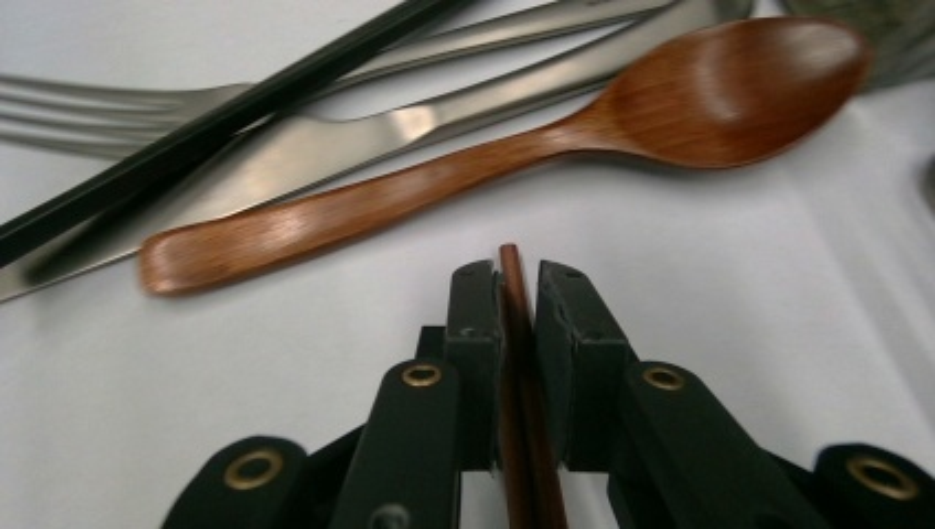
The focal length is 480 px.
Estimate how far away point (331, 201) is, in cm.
11.4
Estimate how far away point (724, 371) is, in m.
0.11
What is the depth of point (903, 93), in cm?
13.9
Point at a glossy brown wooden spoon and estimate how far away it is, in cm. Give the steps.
Location: (737, 87)
Endpoints: (145, 241), (866, 61)
Span in pixels = √((866 − 145)² + (241 − 61)²) = 743 px
Physical span ≈ 18.0 cm
Distance = focal length × physical span / span in pixels = 480 × 18.0 / 743 = 11.6 cm
